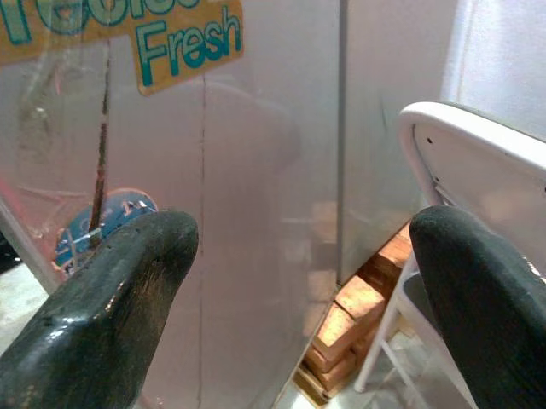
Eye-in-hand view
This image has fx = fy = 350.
the spot at pixel column 480, row 46 distance from viewpoint:
73.2 cm
the spot at pixel column 454, row 162-to-spot at pixel column 350, row 61 depth gap:
15.5 cm
the spot at pixel column 328, row 126 depth from viewpoint:
53.8 cm
camera depth of the spot at pixel column 132, row 348:
6.6 cm
estimated 3D distance, the spot at pixel column 480, row 46 to the spot at pixel column 328, row 126:
46.2 cm
measured distance the spot at pixel column 454, row 162 to the spot at pixel column 490, row 290:
32.6 cm
the spot at pixel column 487, row 378 camera distance:
7.0 cm
the spot at pixel column 490, row 290 camera distance:
6.8 cm
